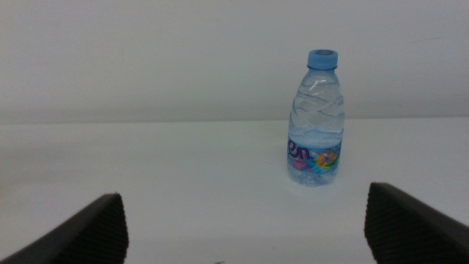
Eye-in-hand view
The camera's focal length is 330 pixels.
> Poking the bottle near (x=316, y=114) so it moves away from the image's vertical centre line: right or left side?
Left.
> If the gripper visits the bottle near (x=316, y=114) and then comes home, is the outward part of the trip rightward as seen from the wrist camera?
Yes.
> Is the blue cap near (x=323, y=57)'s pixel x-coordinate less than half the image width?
No.
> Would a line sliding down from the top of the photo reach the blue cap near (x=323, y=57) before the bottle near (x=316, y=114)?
Yes.
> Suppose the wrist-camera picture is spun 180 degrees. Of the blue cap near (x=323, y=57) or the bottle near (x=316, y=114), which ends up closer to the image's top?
The bottle.
